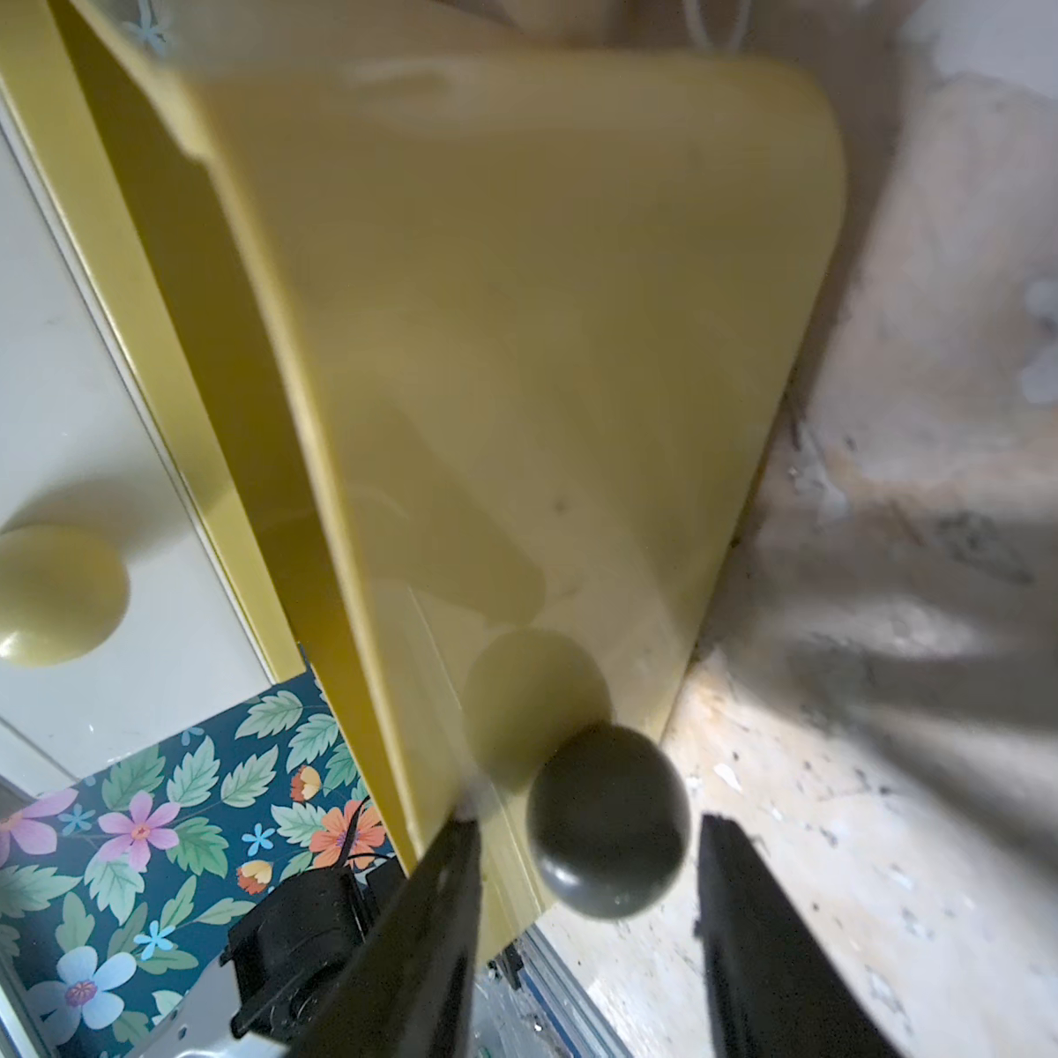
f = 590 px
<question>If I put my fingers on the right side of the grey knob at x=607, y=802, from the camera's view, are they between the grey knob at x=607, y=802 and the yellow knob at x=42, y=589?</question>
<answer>no</answer>
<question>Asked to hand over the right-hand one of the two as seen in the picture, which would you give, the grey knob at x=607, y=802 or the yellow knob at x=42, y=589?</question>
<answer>the grey knob</answer>
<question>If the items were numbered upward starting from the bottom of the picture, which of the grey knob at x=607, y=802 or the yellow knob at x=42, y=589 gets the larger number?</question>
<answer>the yellow knob</answer>
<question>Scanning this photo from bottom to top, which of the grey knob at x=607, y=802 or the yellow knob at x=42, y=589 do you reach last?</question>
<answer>the yellow knob</answer>
